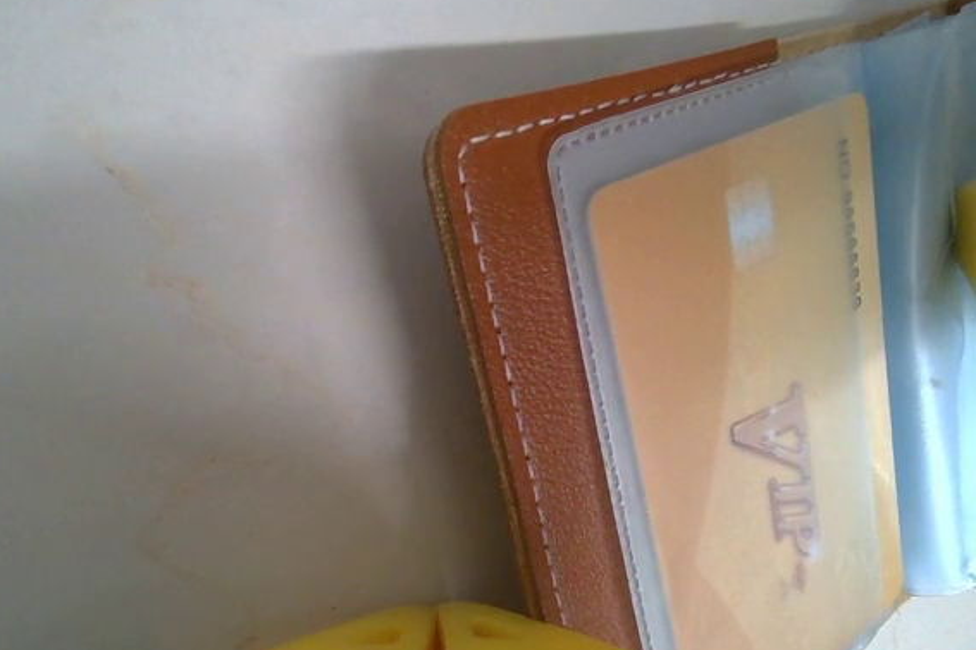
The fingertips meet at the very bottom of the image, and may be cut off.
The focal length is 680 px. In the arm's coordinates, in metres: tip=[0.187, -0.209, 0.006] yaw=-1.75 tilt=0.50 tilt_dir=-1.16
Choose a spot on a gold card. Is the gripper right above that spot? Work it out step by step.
Gold card: pixel (744, 391)
Spot straight below the gripper: (437, 623)
Gap right in the image ≈ 0.034 m
Gap up in the image ≈ 0.033 m
Image right, in the arm's axes = (cos(yaw), sin(yaw)) = (cos(-1.75), sin(-1.75)) = (-0.178, -0.984)
Image up, in the arm's axes = (-sin(yaw), cos(yaw)) = (0.984, -0.178)
Move = gap right × image right + gap up × image up = 0.034 × (-0.178, -0.984) + 0.033 × (0.984, -0.178) = (0.026, -0.039) m
New position = tip + move = (0.187, -0.209) + (0.026, -0.039) = (0.213, -0.248) m
Length of the move = √(0.026² + (-0.039)²) = 0.047 m
Lined up (within 0.02 m)? 0.047 ≥ 0.02, so no
